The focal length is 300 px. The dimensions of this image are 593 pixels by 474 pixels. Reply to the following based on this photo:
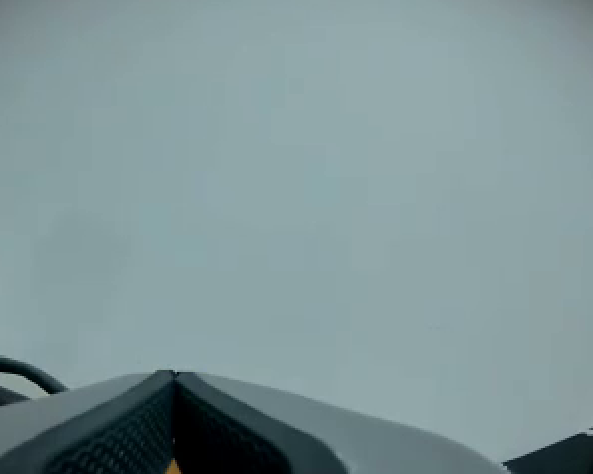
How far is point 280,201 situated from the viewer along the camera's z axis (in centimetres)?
70.4

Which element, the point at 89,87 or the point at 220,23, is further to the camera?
the point at 220,23

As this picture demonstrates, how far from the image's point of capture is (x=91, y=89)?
680mm

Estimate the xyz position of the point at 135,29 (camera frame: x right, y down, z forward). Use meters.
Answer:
(-0.448, -0.667, 0.742)

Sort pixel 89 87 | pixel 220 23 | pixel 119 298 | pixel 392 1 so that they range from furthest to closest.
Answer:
pixel 392 1, pixel 220 23, pixel 89 87, pixel 119 298

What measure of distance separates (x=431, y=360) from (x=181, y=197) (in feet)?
2.23

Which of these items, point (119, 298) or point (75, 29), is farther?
point (75, 29)

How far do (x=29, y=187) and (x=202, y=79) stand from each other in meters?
0.58

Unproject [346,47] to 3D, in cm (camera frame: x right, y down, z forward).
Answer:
(17.3, -52.8, 82.3)

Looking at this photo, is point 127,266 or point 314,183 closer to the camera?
point 127,266

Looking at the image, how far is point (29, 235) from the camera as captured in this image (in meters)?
0.58

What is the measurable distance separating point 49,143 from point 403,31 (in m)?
1.11

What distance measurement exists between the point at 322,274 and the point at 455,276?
0.32m

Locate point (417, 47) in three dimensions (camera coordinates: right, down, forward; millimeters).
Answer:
(392, -544, 861)

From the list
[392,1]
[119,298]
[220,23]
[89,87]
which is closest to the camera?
[119,298]

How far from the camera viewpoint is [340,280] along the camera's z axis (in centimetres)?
69.1

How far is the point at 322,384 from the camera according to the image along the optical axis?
0.64 metres

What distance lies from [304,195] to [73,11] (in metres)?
1.05

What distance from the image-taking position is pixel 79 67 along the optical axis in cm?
68.7

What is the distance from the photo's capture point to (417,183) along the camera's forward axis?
0.77 metres

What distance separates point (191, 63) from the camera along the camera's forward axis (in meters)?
0.74

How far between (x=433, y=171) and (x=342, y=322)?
427mm

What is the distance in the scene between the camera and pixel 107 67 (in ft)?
2.30
